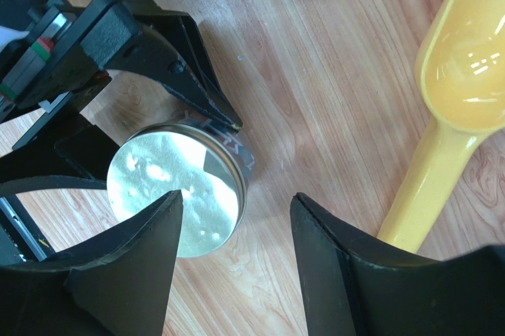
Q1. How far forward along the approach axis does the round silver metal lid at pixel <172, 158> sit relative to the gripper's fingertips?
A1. About 2.7 cm, forward only.

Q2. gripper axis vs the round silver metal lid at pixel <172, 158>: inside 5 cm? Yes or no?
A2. yes

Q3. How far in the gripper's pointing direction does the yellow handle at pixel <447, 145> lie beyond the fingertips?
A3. The yellow handle at pixel <447, 145>: 3.1 cm.

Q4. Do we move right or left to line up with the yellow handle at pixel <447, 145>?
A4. I'd say right.

